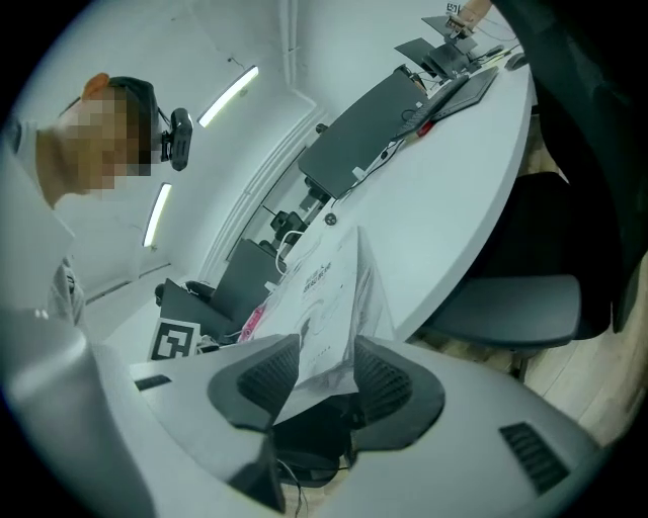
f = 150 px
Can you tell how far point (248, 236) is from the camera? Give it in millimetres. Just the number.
3665
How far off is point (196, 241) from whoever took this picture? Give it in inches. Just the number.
113.0
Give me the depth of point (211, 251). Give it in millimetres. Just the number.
3006
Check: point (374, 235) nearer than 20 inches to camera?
Yes.
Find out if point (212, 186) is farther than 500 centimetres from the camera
No.
